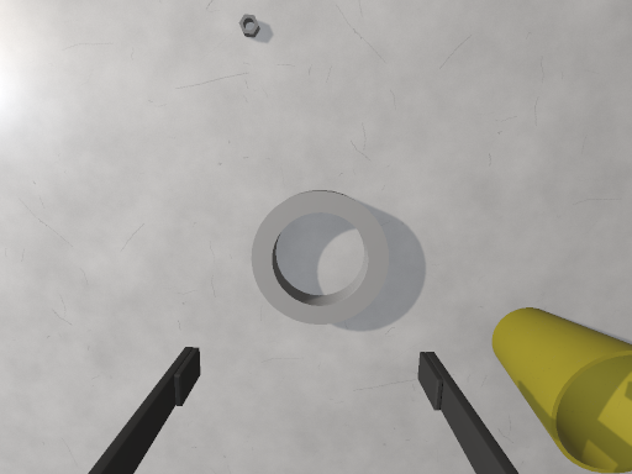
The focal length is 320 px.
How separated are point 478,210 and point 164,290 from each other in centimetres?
27.9

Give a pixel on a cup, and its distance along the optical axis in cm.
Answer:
(589, 401), 24.7 cm

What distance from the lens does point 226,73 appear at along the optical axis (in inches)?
9.94

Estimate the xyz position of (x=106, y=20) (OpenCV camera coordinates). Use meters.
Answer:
(-0.160, -0.165, 0.246)

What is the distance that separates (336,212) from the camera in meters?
0.248

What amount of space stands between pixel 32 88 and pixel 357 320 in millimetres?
326

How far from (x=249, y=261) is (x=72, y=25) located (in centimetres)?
22.6

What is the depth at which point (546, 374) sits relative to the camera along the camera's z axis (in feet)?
0.694

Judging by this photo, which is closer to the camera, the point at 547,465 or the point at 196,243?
the point at 196,243

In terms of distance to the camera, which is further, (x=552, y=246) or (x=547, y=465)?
(x=547, y=465)

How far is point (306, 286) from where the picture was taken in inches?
11.17

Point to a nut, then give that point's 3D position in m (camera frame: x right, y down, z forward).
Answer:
(246, 21), at (-0.052, -0.162, 0.243)

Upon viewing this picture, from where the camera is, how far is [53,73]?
0.253 meters

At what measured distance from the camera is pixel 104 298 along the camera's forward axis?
0.287 meters

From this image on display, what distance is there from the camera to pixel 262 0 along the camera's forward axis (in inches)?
9.56

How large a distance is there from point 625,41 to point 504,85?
9.4 cm

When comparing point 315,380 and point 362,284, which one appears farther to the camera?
point 315,380

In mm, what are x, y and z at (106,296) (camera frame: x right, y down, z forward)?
(-186, 53, 287)

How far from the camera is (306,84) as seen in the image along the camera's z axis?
253mm
